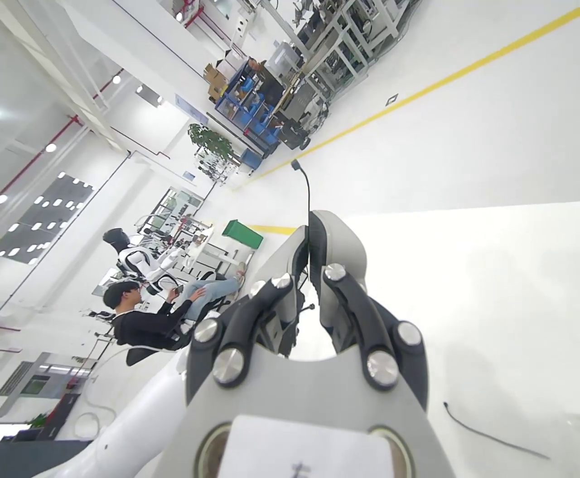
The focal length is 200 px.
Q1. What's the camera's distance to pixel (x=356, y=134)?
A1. About 7.8 feet from the camera.

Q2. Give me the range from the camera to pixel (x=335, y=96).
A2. 11.8 feet.

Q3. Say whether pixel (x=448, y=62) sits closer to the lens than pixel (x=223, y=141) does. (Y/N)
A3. Y.

